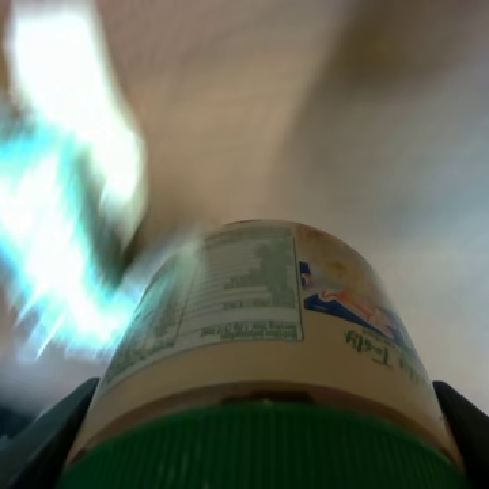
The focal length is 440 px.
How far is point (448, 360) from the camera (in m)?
0.22
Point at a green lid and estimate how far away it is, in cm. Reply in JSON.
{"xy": [246, 443], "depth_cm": 5.9}
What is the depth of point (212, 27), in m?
0.15
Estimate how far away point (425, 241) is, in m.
0.18
